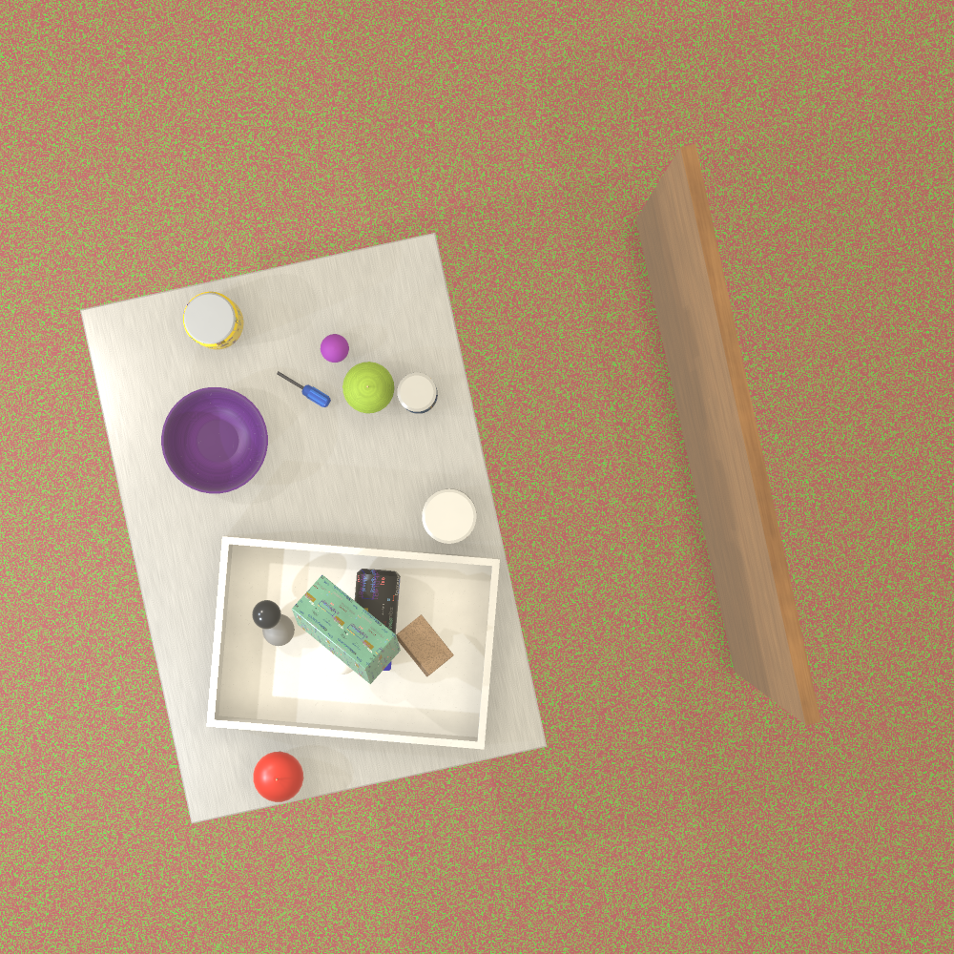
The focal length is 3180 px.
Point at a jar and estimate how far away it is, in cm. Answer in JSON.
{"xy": [213, 321], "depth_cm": 427.8}
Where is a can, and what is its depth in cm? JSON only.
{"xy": [448, 516], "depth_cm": 429.8}
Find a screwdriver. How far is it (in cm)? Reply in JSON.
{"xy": [310, 392], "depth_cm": 439.1}
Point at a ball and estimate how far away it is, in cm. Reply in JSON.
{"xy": [279, 632], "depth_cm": 436.1}
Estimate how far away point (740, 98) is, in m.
5.15
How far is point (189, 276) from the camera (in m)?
5.15
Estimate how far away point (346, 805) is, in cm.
515.0
